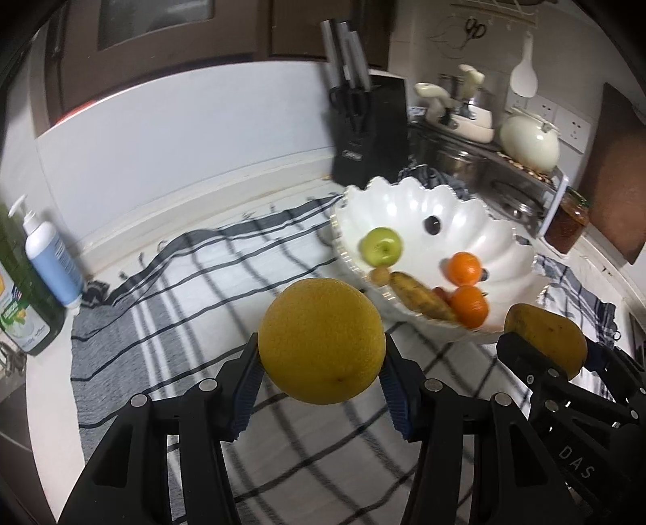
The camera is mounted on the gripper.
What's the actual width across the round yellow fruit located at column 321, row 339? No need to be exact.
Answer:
Approximately 49 millimeters.
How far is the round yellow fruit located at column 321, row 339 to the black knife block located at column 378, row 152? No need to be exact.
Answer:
Approximately 418 millimeters.
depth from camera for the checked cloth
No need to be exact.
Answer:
Approximately 153 millimeters.
